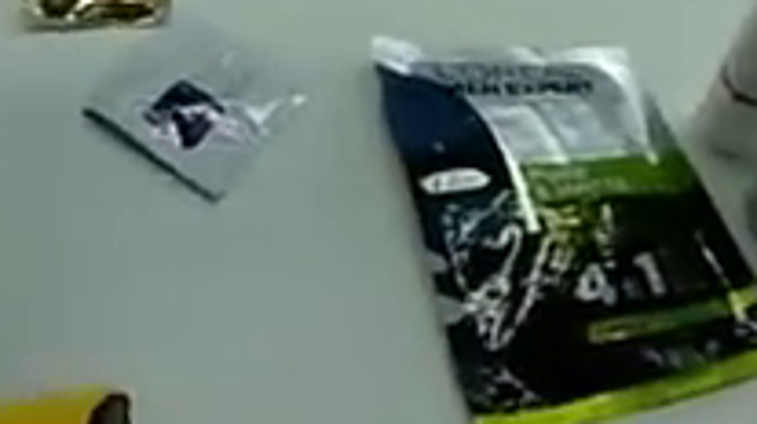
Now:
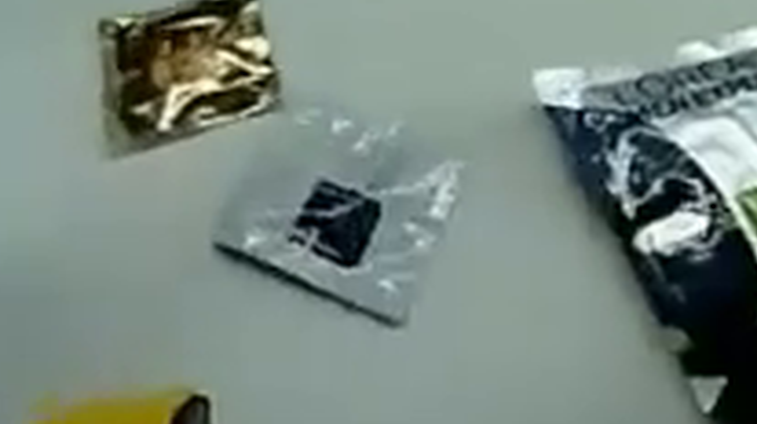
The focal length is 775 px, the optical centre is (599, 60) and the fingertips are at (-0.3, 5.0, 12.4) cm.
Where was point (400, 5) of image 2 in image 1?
out of view
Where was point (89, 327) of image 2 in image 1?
out of view
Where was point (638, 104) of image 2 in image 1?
[455, 81]
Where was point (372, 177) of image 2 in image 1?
[226, 87]
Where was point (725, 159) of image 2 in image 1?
[519, 137]
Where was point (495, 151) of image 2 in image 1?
[330, 91]
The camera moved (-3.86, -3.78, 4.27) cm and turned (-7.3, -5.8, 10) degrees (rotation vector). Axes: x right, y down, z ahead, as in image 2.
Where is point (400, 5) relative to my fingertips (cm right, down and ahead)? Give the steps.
In image 1: out of view, so can't triangulate
Depth by eye ≈ 27.9 cm
Right of the camera ≈ -7.4 cm
Down from the camera ≈ -2.0 cm
From the fingertips = (right, down, depth) - fingertips = (-7.4, -2.0, 27.9) - (-0.3, 5.0, 12.4) = (-7.1, -7.0, 15.5) cm
Is that point where the fingertips would close? no
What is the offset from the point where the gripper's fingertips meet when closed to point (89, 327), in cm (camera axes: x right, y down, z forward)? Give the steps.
In image 1: out of view, so can't triangulate
Depth by eye ≈ 17.6 cm
Right of the camera ≈ -14.6 cm
Down from the camera ≈ 7.6 cm
From the fingertips = (right, down, depth) - fingertips = (-14.6, 7.6, 17.6) - (-0.3, 5.0, 12.4) = (-14.3, 2.6, 5.2) cm
Is that point where the fingertips would close? no
